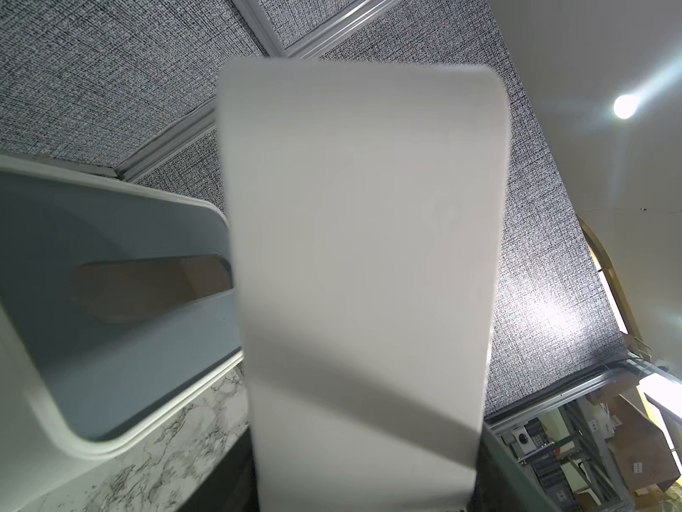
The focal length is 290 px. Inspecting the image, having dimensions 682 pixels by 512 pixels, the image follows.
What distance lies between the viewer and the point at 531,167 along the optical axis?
0.662m

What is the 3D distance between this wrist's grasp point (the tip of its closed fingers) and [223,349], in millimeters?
129

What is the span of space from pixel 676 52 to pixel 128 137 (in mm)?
2080

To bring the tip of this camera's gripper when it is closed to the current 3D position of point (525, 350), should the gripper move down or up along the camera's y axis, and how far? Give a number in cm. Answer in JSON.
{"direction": "down", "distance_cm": 18.7}

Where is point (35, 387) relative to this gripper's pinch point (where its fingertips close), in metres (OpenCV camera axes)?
(-0.110, -0.011, 0.010)

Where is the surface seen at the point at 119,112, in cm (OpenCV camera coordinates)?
(-42.3, -25.9, 59.0)

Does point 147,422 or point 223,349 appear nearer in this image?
point 147,422

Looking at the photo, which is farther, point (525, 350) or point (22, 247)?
point (525, 350)

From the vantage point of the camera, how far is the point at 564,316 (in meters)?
0.704

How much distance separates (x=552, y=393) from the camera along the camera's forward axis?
2.361 feet

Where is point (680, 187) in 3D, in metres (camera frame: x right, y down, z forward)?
(1.802, -0.343, 1.381)

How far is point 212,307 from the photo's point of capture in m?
0.202

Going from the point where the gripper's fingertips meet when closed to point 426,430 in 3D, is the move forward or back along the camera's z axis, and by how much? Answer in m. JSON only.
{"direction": "back", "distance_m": 0.025}

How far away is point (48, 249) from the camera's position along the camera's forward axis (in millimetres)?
131

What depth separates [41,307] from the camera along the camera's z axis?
0.386 ft

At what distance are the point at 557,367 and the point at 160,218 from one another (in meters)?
0.933

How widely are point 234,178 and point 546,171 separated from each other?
2.671 ft

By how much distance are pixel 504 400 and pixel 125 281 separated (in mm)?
905

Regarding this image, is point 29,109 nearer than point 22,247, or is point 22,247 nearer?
point 22,247

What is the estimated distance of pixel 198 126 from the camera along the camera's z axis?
0.718 meters

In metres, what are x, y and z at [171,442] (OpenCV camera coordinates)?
(-0.295, 0.308, 0.521)

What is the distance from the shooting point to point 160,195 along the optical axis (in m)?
0.211

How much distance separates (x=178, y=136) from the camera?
0.725 meters

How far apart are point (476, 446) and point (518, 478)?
0.010 meters

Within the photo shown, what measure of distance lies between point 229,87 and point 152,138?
81.2 centimetres

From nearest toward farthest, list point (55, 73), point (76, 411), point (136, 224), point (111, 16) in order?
point (76, 411) → point (136, 224) → point (111, 16) → point (55, 73)

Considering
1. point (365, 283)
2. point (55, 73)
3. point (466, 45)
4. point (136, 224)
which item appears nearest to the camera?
point (365, 283)
